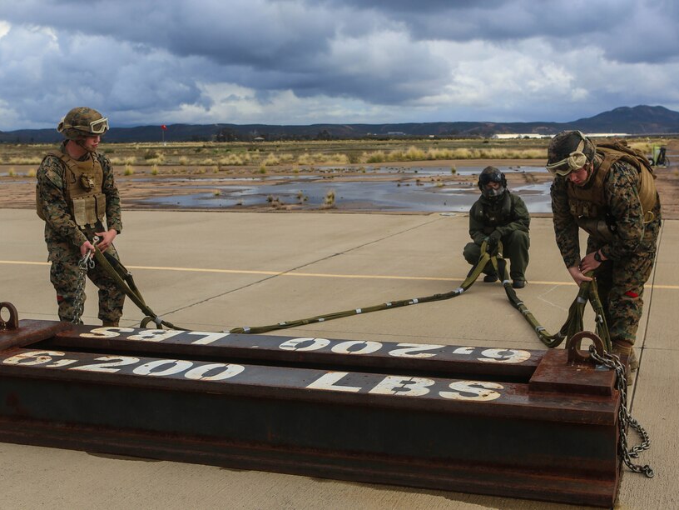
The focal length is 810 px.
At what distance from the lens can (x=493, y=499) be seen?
12.1 ft

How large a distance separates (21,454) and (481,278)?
18.5 ft

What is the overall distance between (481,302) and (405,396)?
13.4 ft

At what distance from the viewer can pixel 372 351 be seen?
451 cm

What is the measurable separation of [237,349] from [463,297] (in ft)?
12.1

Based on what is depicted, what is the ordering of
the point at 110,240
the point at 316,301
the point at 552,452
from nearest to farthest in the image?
the point at 552,452, the point at 110,240, the point at 316,301

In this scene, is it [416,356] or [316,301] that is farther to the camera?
[316,301]

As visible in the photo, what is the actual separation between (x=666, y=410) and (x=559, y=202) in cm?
143

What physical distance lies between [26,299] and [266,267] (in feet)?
9.14

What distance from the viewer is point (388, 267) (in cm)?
968

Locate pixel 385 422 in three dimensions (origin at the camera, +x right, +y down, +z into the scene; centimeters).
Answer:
(22, 80, 385)

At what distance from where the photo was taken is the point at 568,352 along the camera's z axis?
3959 mm

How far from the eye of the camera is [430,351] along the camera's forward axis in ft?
14.6

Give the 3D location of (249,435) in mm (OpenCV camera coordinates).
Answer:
(-456, 912, 4117)

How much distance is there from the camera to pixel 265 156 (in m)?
67.4

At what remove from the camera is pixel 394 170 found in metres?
36.3

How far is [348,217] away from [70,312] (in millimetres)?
9600

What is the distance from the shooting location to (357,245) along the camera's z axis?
11.5 m

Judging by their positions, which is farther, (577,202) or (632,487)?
(577,202)

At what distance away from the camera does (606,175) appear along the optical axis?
4.86 m

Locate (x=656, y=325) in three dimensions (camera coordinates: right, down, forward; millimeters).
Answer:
(2635, 584, 6674)

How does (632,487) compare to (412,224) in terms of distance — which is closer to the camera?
(632,487)

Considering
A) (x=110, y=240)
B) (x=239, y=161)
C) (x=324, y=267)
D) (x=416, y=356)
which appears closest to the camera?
(x=416, y=356)
